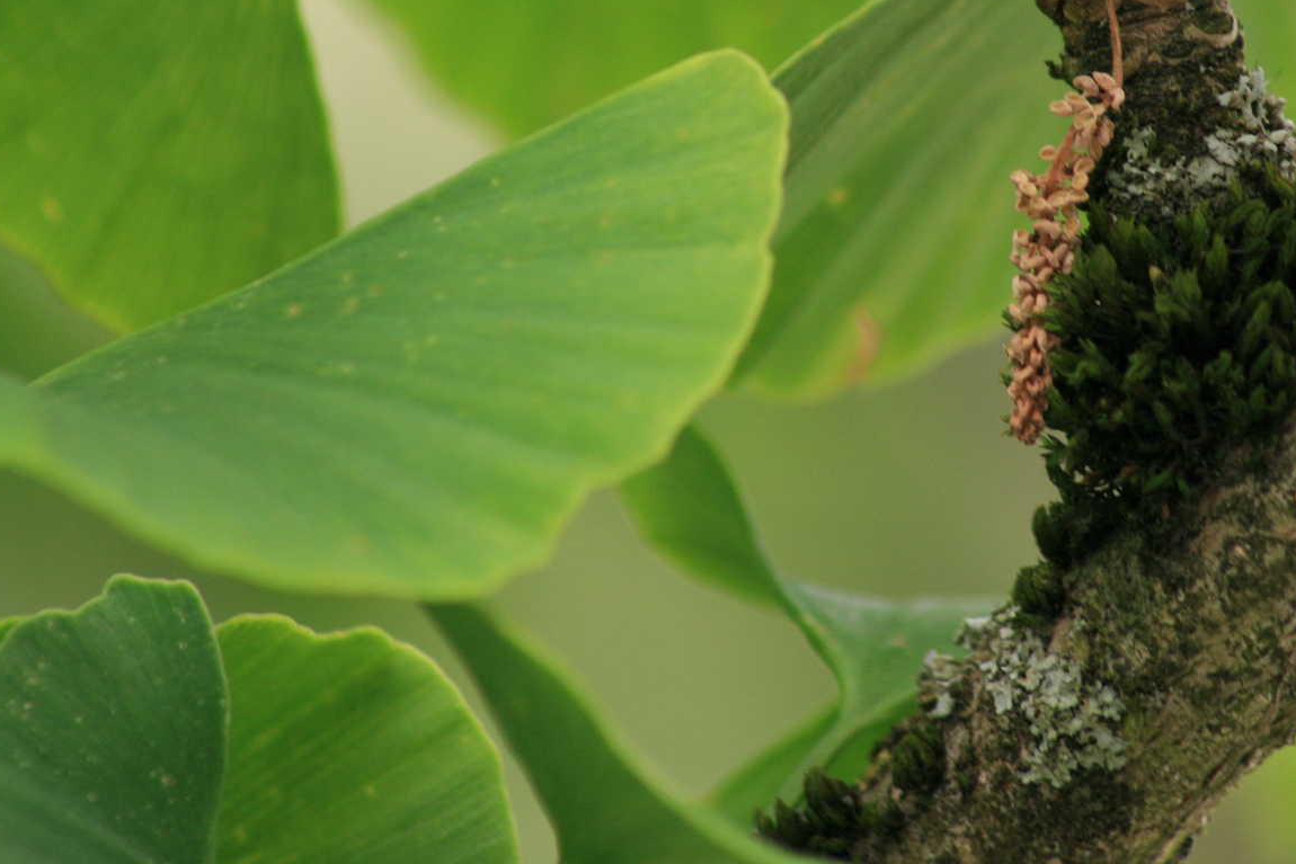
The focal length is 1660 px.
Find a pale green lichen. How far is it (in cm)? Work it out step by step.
Position in the image: (1218, 157)
Opposite edges: (1110, 197), (1289, 121)
Size in the image = √((1289 − 1110)² + (197 − 121)²) = 194 px
Real size ≈ 1.1 cm
Depth = focal length × real size ÷ size in the image = 1660 × 1.1 ÷ 194 = 9.4 cm
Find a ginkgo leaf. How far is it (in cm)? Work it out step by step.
Position in the image: (822, 614)
Opposite edges: (657, 465), (891, 724)
Size in the image = √((891 − 657)² + (724 − 465)²) = 349 px
Real size ≈ 2.4 cm
Depth = focal length × real size ÷ size in the image = 1660 × 2.4 ÷ 349 = 11.4 cm
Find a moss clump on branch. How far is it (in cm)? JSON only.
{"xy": [1189, 336], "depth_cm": 8.5}
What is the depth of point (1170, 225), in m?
0.09
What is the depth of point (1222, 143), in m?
0.09
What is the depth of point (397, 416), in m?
0.07
